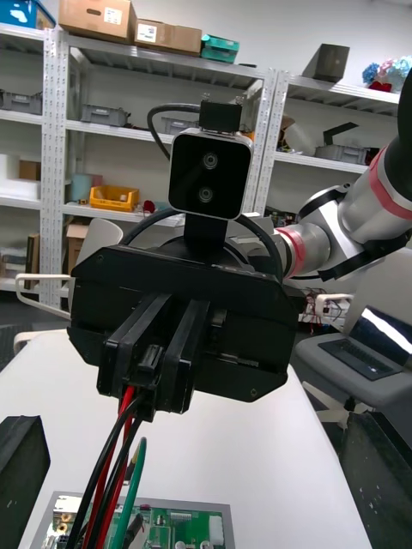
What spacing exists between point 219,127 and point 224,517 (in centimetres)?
39.5

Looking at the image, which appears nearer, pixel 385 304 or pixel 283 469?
pixel 283 469

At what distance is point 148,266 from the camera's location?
0.169 meters

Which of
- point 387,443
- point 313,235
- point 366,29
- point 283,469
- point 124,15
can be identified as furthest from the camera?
point 366,29

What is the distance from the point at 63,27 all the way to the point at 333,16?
190.5 cm

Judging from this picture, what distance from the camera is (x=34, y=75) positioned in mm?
2422

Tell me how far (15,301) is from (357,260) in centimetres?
266.6

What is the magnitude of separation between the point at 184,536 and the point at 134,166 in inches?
106.21

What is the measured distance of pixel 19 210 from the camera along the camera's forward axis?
2.616m

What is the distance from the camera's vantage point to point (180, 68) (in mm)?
2301

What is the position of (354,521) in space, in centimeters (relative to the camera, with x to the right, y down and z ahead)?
(23.7, 39.1, 52.4)

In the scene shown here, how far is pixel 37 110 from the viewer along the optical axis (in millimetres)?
2241

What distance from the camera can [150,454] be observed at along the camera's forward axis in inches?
23.33

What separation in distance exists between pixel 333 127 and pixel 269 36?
0.835 m

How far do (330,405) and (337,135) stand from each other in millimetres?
2086

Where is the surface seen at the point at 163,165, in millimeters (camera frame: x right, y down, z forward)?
(-323, -883, 2743)

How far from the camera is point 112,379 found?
4.54 inches

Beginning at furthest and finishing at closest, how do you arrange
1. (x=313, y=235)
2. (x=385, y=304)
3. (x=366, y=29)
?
1. (x=366, y=29)
2. (x=385, y=304)
3. (x=313, y=235)

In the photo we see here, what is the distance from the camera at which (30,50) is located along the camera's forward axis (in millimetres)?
2332

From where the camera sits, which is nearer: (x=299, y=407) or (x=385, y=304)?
(x=299, y=407)

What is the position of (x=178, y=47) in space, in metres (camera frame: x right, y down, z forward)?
(-0.156, -1.460, 2.153)

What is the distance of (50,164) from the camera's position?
7.423ft

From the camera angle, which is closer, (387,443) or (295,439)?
(387,443)
